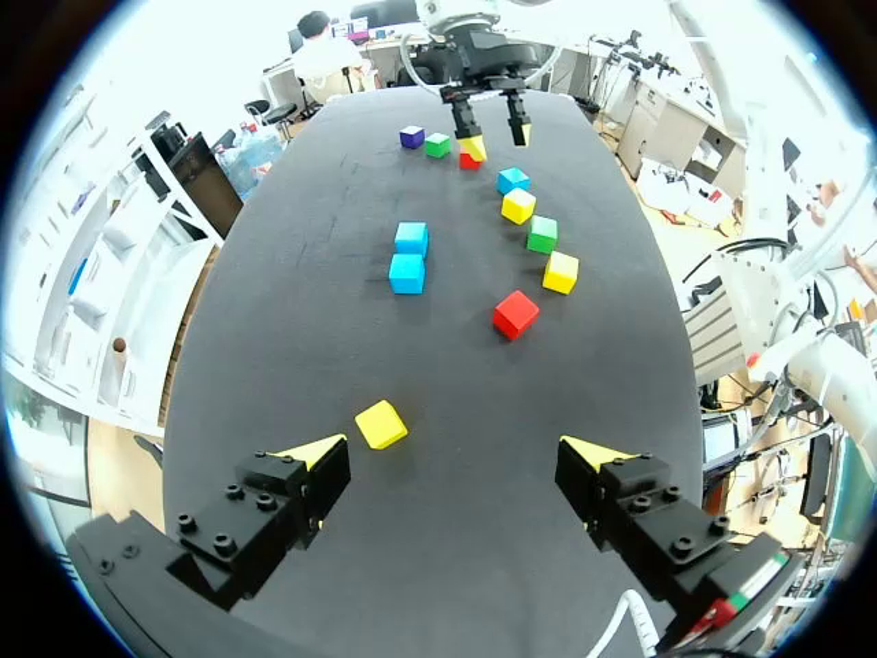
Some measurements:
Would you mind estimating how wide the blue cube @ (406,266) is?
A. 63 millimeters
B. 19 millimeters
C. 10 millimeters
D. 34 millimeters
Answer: D. 34 millimeters
